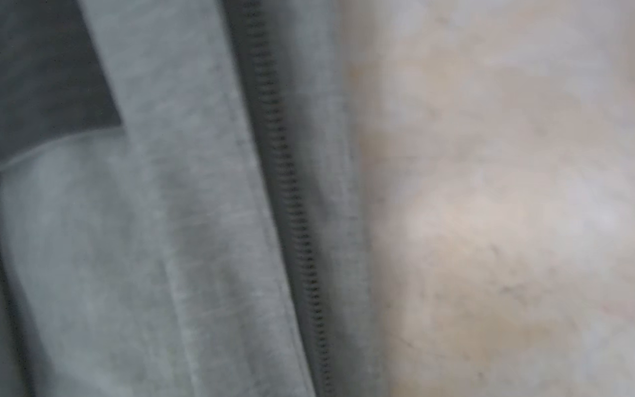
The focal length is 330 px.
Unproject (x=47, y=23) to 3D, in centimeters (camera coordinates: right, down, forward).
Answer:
(-5.7, -3.4, 7.4)

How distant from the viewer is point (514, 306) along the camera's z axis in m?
0.064

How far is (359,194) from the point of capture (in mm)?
74

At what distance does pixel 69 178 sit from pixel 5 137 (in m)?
0.018

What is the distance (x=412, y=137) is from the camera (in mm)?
68

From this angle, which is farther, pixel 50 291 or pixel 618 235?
pixel 50 291

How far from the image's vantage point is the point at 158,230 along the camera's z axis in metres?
0.078

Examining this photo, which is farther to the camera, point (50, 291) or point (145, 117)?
point (50, 291)

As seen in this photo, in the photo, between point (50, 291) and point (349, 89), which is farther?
point (50, 291)

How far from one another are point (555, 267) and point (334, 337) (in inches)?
1.97

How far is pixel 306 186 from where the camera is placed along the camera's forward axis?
7.7 cm

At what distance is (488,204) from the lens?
6.4 cm

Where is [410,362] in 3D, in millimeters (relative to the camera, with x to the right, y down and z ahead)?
(22, 37, 76)

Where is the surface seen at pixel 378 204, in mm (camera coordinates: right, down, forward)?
(13, 2, 74)

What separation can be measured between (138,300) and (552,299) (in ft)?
0.306

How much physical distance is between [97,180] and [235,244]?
0.116 feet

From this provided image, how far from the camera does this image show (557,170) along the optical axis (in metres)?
0.059

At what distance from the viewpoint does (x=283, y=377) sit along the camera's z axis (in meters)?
0.085

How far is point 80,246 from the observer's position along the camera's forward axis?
8.3cm
